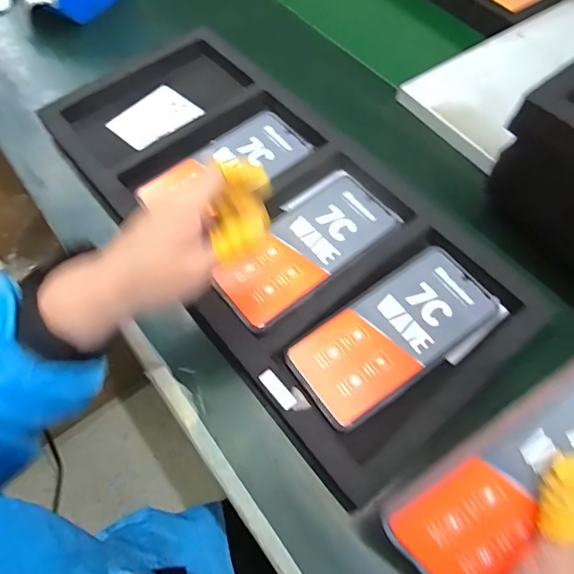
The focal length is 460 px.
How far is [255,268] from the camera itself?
39.3 centimetres

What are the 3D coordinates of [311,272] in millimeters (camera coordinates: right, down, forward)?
(21, -12, 392)

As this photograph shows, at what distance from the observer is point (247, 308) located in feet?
1.231

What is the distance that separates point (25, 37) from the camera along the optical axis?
1.963 ft

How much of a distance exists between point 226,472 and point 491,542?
182 millimetres

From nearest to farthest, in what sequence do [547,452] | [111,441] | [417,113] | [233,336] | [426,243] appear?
[547,452], [233,336], [426,243], [417,113], [111,441]

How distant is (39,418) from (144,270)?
0.416 ft

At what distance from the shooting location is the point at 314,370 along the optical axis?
0.351 m

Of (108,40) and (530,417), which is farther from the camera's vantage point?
(108,40)

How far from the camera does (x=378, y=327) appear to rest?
0.365 meters

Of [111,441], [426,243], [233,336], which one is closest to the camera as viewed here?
[233,336]

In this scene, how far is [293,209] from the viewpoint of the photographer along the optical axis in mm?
424

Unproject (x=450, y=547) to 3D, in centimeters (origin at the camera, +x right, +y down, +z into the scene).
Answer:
(9.1, 14.6, 25.7)

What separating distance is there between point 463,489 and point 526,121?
0.247 metres

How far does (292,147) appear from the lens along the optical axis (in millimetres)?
456

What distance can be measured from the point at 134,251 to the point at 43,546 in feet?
0.564

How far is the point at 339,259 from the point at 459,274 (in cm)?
10.0

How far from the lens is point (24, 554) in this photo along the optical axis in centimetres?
23.7

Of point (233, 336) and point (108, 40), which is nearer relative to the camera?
point (233, 336)

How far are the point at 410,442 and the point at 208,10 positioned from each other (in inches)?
23.75

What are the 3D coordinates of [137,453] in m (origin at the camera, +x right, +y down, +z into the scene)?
(-0.332, 0.370, 1.023)

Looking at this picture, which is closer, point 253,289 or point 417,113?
point 253,289

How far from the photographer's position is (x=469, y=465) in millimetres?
248
